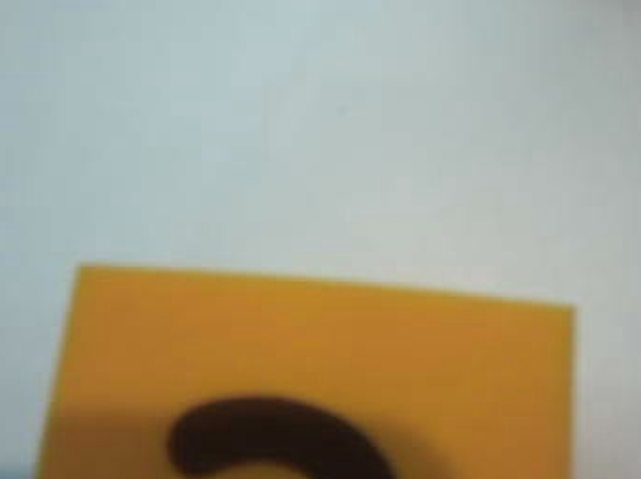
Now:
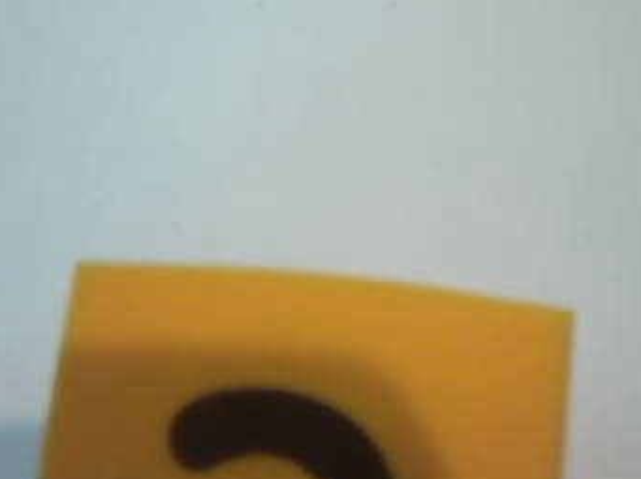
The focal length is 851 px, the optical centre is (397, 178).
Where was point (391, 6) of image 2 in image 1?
out of view
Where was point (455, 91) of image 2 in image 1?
out of view
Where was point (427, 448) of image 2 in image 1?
moved
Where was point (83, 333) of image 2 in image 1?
moved
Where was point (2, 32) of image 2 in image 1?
out of view
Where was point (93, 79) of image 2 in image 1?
out of view
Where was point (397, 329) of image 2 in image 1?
moved
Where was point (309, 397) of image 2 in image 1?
moved
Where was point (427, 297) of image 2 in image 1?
moved
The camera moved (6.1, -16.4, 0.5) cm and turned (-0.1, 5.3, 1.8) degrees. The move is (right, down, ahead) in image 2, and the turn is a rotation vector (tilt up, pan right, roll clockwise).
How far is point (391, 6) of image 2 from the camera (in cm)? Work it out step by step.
Match in image 1: out of view, so can't triangulate
Depth by eye: about 21.5 cm
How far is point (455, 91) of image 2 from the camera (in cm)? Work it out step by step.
Match in image 1: out of view, so can't triangulate
Depth by eye: about 21.0 cm
